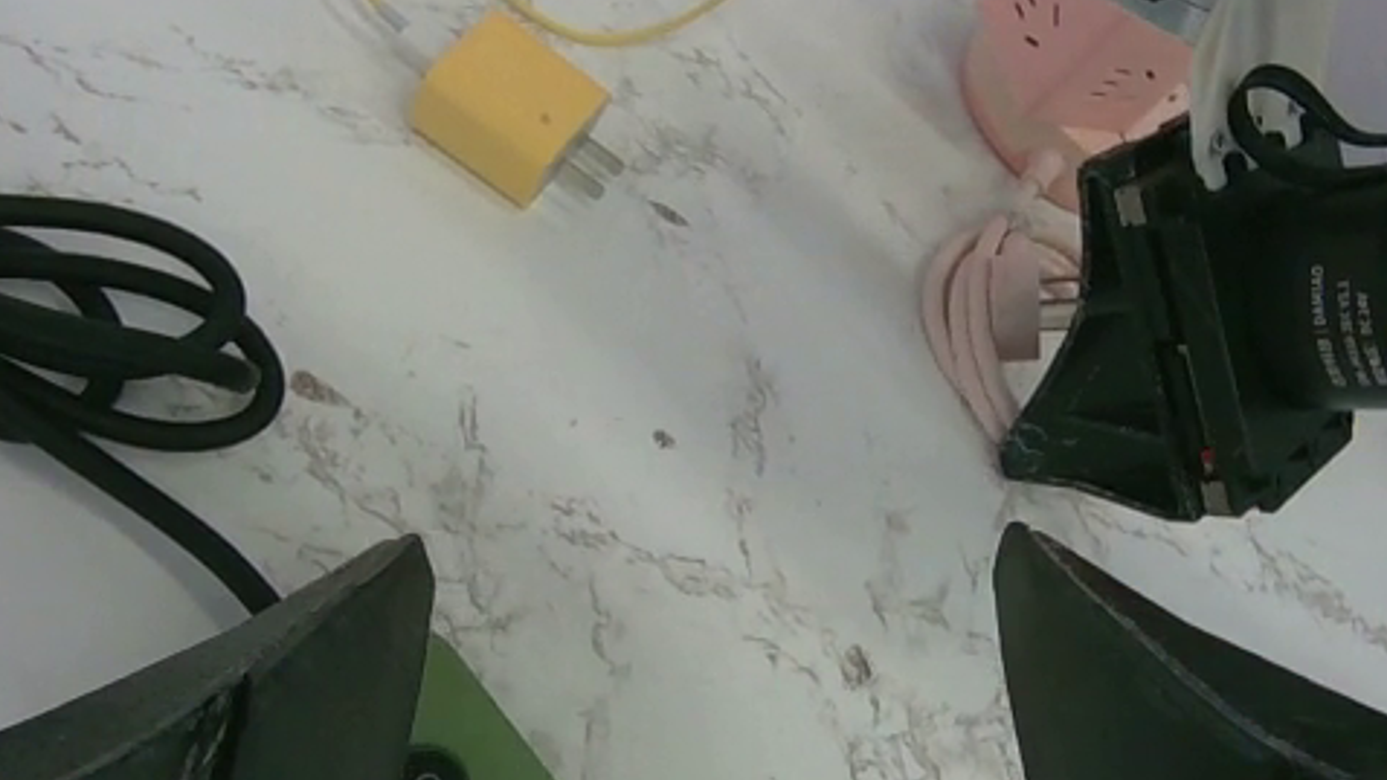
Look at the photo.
Is a finger opening of 0.8 inches too small for the yellow plug located at 503,100?
Yes
In the photo, does the pink socket block located at 1069,76 lie right or left of the yellow plug located at 503,100?
right
